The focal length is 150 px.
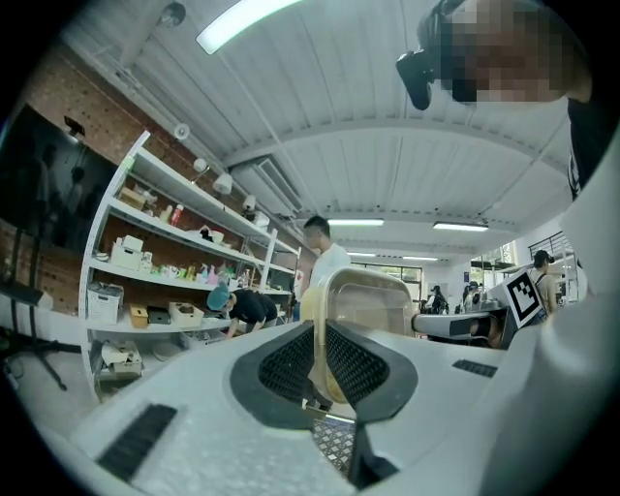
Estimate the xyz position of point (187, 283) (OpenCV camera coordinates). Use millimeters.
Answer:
(-1157, 313, 1070)

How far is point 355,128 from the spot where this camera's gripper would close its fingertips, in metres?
1.71

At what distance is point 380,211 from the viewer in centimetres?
294.5

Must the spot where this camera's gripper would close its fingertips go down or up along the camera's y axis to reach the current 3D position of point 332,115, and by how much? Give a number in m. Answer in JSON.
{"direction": "up", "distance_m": 1.468}

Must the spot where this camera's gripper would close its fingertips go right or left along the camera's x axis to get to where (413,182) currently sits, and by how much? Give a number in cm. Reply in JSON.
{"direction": "right", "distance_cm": 152.6}

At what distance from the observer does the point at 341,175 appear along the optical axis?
2170 millimetres

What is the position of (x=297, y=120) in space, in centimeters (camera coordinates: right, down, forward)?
(-19.3, -145.7, 134.5)

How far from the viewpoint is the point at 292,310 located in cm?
281.9

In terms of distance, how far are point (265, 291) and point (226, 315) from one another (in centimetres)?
74.3

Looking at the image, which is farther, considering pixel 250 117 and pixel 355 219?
pixel 355 219

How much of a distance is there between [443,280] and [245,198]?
23.857 ft

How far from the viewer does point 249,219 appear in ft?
6.85

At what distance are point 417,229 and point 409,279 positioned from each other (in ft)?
10.77

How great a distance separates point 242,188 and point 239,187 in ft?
0.23

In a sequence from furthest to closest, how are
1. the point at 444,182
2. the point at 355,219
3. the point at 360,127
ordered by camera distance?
the point at 355,219 → the point at 444,182 → the point at 360,127

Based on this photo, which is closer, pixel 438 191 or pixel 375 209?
pixel 438 191

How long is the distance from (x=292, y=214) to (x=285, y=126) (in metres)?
1.74

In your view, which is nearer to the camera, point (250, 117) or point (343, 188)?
point (250, 117)

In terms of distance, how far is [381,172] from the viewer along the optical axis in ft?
6.34

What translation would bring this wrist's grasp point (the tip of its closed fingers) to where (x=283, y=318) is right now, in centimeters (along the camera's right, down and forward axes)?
(-64.2, 134.1, 264.6)

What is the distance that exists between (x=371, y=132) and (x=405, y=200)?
1.65 m

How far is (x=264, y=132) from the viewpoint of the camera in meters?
1.52

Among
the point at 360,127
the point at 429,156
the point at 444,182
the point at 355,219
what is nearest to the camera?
the point at 360,127

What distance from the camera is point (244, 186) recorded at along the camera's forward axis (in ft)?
7.17

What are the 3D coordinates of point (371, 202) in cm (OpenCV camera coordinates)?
(111.7, -91.2, 272.7)

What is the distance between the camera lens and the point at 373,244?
4771 mm

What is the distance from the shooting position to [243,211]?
6.132 ft
